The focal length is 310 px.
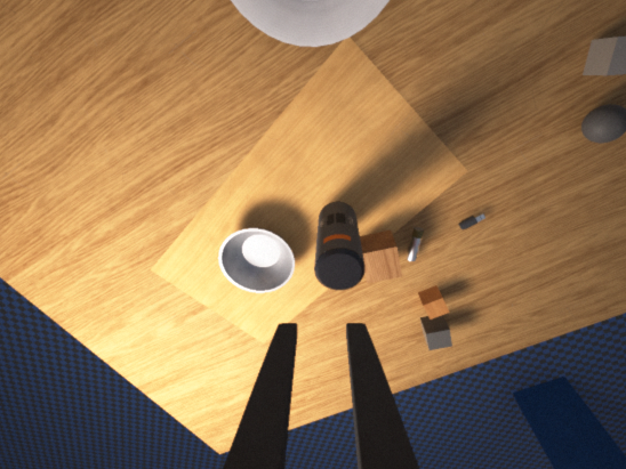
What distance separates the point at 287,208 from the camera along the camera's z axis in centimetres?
44.0

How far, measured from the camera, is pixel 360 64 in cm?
35.1

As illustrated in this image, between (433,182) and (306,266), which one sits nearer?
(433,182)

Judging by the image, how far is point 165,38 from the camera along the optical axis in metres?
0.352

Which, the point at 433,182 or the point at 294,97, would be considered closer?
the point at 294,97

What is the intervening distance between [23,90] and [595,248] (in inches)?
31.01

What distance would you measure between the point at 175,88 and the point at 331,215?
0.786ft

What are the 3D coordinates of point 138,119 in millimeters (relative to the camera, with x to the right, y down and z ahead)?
(-214, -144, 395)

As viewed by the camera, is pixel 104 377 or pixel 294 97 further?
pixel 104 377

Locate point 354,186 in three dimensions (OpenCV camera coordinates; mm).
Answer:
(57, -65, 420)

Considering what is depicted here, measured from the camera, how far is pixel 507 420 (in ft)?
6.567

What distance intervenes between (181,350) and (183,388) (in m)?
0.103

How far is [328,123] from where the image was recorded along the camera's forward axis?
384 millimetres

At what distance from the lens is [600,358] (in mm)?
1716

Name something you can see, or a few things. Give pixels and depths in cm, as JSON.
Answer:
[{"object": "plug", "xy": [471, 220], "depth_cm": 42.2}, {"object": "battery", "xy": [415, 243], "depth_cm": 44.0}, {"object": "bowl", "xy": [257, 260], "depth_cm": 47.9}, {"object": "ball", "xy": [606, 123], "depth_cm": 33.0}, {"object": "block", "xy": [380, 257], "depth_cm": 41.3}, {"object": "can", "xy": [338, 248], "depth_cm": 31.6}]

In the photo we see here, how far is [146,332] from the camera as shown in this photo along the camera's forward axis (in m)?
0.566

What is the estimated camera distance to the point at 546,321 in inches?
20.13

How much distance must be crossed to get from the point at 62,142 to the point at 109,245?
154 millimetres
